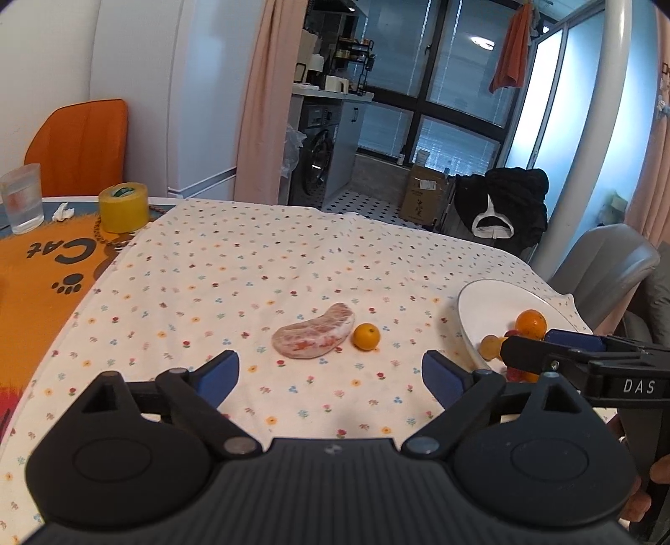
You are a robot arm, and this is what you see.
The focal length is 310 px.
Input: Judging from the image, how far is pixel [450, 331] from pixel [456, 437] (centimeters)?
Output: 29.0 centimeters
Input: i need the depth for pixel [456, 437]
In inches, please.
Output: 2.4 inches
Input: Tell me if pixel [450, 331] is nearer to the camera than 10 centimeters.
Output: no
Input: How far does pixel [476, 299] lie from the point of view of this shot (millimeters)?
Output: 345 millimeters
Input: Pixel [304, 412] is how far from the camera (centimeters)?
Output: 22.2 centimeters
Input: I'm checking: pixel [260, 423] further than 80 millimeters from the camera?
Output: yes
